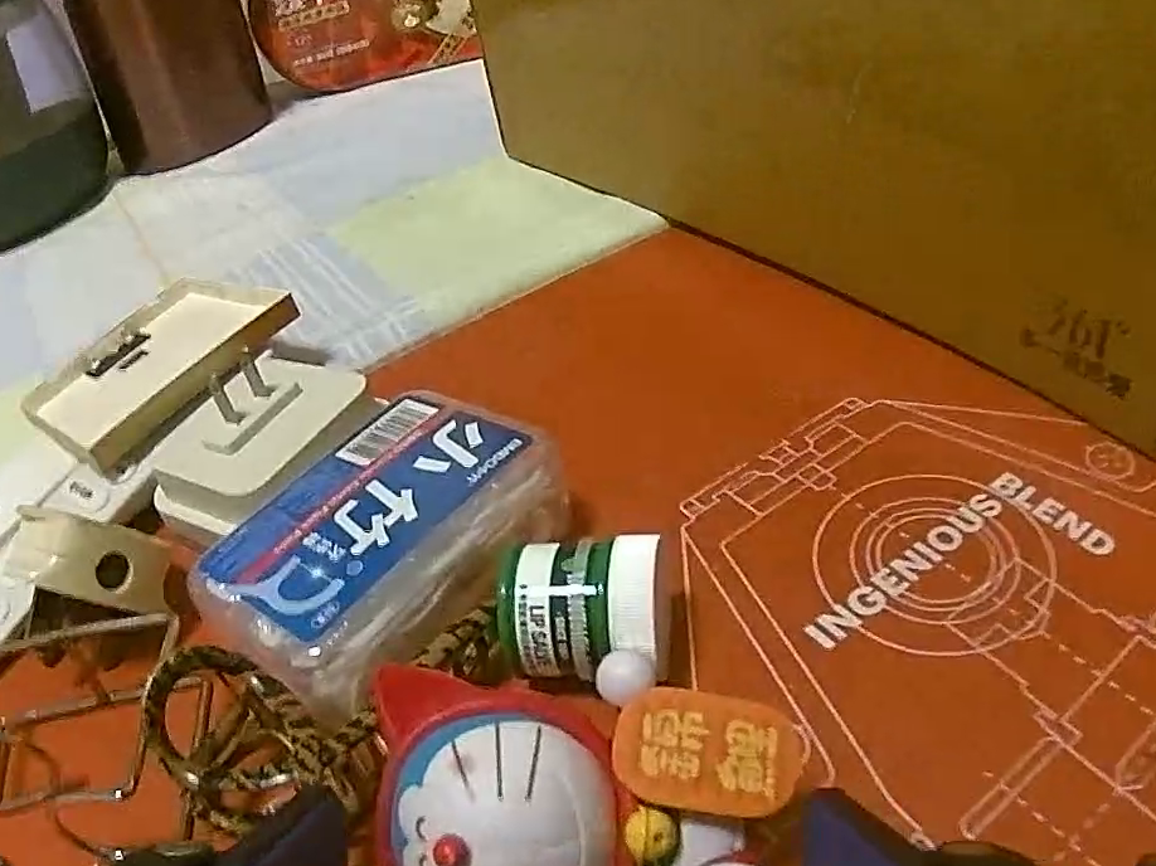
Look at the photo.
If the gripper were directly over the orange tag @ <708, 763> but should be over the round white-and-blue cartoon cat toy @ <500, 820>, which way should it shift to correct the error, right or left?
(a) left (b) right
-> a
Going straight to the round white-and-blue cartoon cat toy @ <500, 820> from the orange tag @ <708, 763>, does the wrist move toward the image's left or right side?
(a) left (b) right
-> a
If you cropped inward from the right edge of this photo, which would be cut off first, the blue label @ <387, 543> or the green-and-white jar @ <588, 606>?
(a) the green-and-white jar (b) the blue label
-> a
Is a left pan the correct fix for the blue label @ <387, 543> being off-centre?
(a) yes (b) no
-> a
